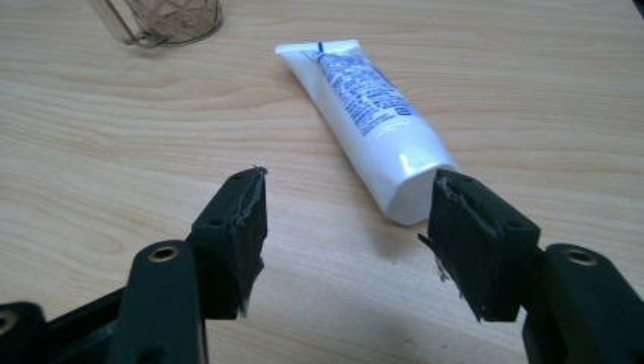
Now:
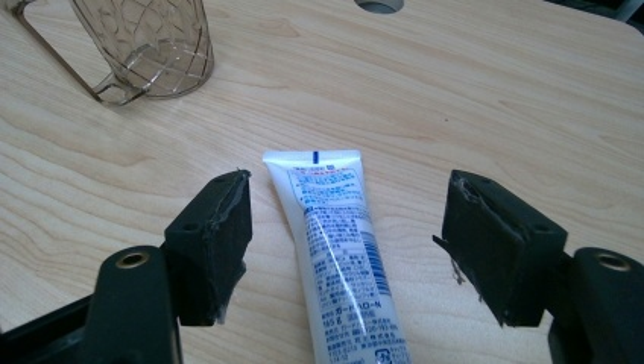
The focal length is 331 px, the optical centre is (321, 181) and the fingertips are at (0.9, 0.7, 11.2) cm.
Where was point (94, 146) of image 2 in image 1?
[134, 80]
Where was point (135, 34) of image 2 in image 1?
out of view
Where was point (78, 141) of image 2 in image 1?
[120, 80]
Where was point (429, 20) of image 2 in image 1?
out of view
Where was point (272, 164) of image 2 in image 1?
[286, 52]
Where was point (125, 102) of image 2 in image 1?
[154, 47]
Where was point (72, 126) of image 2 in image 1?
[113, 72]
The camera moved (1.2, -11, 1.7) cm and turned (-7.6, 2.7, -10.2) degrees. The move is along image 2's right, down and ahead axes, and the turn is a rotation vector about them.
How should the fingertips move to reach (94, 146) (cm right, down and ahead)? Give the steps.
Same point in image 1: (134, 80)
Lens distortion: small
Without the rotation = (134, 80) rotated by (7.6, -2.7, 10.2) degrees = (128, -11)
Parallax in y = -11 − 146 = -157 px
Pixels from centre = -11 − 181 = -192 px
Depth = (focal length × move down − pixels from centre × move ahead) ÷ parallax = (331 × (-11) − (-192) × 1.7) ÷ (-157) = (-3641 − (-326.4)) ÷ (-157) = -3314.6 ÷ (-157) = 21.1 cm
Right of the camera = (x − centre x) × depth ÷ focal length = (94 − 321) × 21.1 ÷ 331 = -14.5 cm
Down from the camera = (y − centre y) × depth ÷ focal length = (146 − 181) × 21.1 ÷ 331 = -2.2 cm
From the fingertips = (right, down, depth) − fingertips = (-14.5, -2.2, 21.1) − (0.9, 0.7, 11.2) = (-15.4, -2.9, 9.9) cm
Is that point where the fingertips would close? no
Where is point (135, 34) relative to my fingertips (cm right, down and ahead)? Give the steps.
Same point in image 1: out of view, so can't triangulate
Estimated depth ≈ 18.7 cm
Right of the camera = (x − centre x) × depth ÷ focal length = (135 − 321) × 18.7 ÷ 331 = -10.5 cm
Down from the camera = (y − centre y) × depth ÷ focal length = (34 − 181) × 18.7 ÷ 331 = -8.3 cm
From the fingertips = (right, down, depth) − fingertips = (-10.5, -8.3, 18.7) − (0.9, 0.7, 11.2) = (-11.4, -9.0, 7.5) cm
Is that point where the fingertips would close? no
